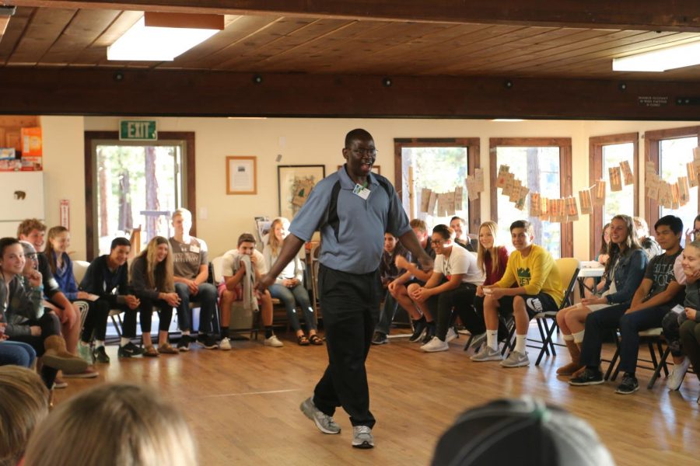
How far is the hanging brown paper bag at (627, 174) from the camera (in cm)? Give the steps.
Edge pixels: (624, 160), (630, 184)
Physical size ≈ 25.5 cm
Apparent size = √((630 − 624)² + (184 − 160)²) = 25 px
Focal length ≈ 930 px
Depth = focal length × physical size / apparent size = 930 × 25.5 / 25 = 948.6 cm
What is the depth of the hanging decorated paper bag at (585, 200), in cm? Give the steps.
Edge pixels: (584, 189), (587, 214)
Physical size ≈ 28.8 cm
Apparent size = √((587 − 584)² + (214 − 189)²) = 25 px
Depth = focal length × physical size / apparent size = 930 × 28.8 / 25 = 1071.4 cm
